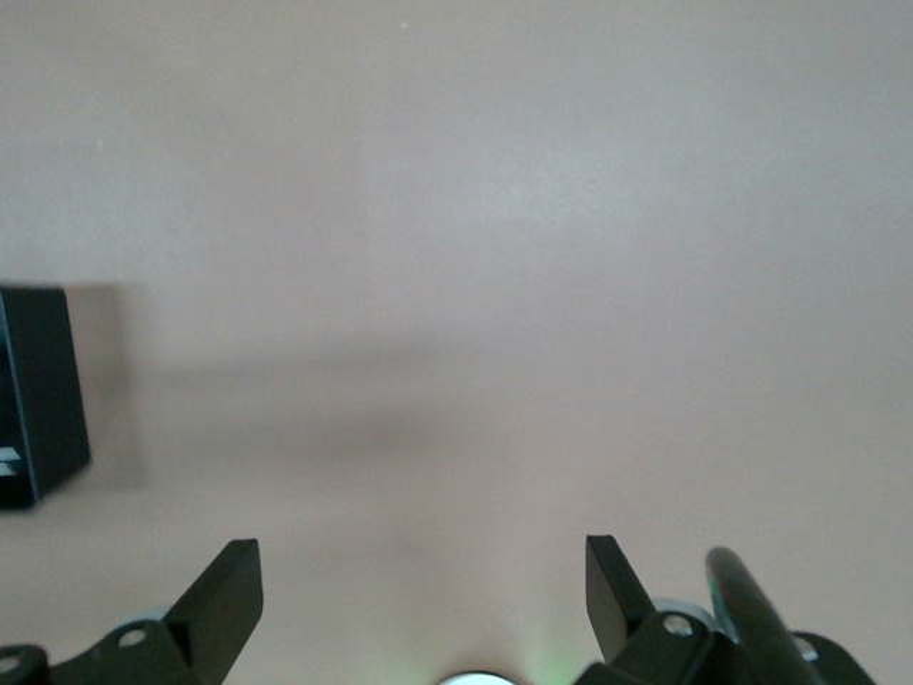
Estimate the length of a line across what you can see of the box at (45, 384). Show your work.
Real span ≈ 22.6 cm
Endpoints: (45, 287), (45, 495)
Span in pixels = 495 − 287 = 208 px
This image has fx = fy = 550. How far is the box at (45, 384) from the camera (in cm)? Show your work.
Depth = focal length × real span / span in pixels = 550 × 22.6 / 208 = 59.8 cm
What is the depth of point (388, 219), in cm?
62.6
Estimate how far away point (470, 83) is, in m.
0.601
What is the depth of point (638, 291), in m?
0.638
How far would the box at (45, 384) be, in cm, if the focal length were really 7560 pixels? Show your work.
Depth = focal length × real span / span in pixels = 7560 × 22.6 / 208 = 821.4 cm
